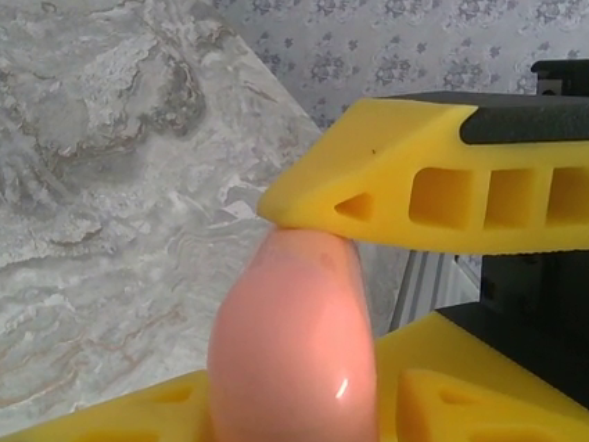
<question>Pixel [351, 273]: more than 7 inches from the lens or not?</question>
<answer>Nope</answer>
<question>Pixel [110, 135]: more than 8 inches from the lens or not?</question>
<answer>Yep</answer>
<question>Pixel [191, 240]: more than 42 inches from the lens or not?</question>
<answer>Nope</answer>
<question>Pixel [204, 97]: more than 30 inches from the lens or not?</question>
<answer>Nope</answer>
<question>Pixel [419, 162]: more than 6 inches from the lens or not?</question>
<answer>Nope</answer>
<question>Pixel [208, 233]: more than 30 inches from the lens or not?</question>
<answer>Nope</answer>
